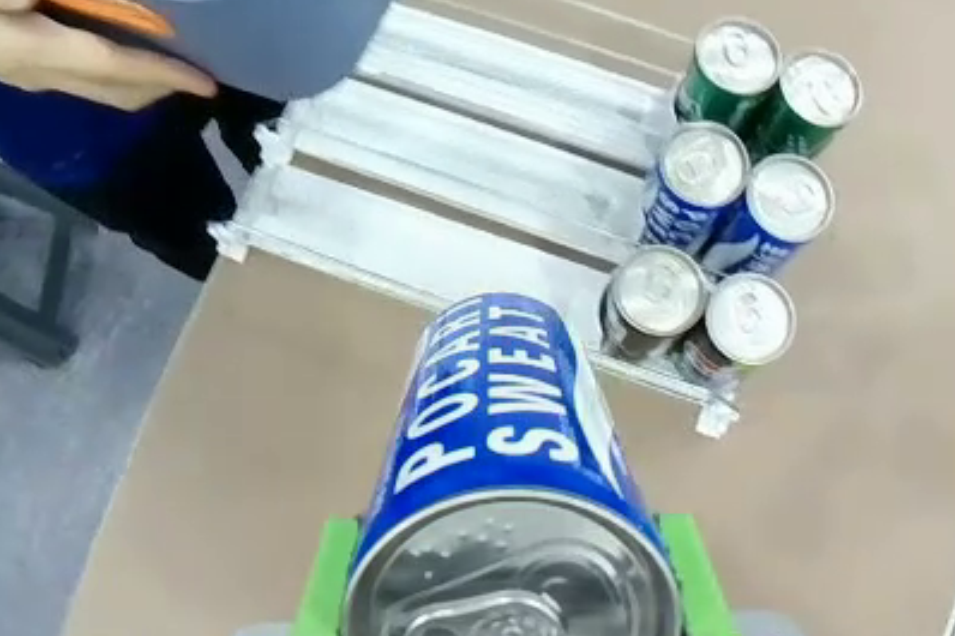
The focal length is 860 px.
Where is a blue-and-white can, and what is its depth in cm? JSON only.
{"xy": [699, 174], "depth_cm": 47.3}
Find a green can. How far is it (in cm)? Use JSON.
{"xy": [733, 73], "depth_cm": 48.8}
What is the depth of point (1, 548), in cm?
139.2
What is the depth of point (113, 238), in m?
1.539
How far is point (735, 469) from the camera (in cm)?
57.4
